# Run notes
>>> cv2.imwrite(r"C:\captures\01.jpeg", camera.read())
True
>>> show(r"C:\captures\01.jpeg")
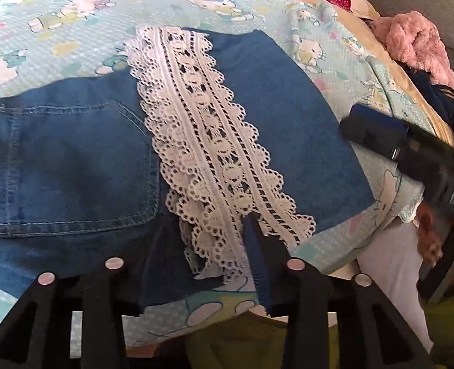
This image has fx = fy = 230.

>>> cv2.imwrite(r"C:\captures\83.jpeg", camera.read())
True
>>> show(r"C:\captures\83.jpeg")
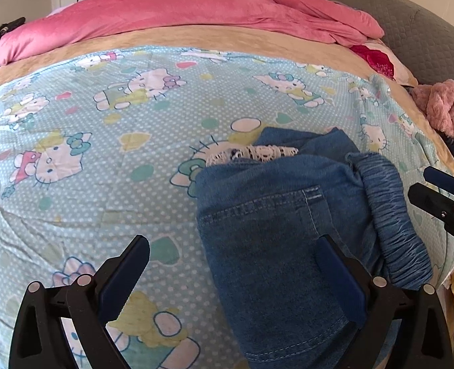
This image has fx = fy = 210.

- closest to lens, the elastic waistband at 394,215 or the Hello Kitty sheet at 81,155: elastic waistband
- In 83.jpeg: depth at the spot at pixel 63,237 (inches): 5
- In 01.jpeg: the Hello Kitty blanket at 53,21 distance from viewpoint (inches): 8
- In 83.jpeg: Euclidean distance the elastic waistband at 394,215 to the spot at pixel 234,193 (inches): 4
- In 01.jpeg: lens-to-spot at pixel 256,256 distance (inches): 4
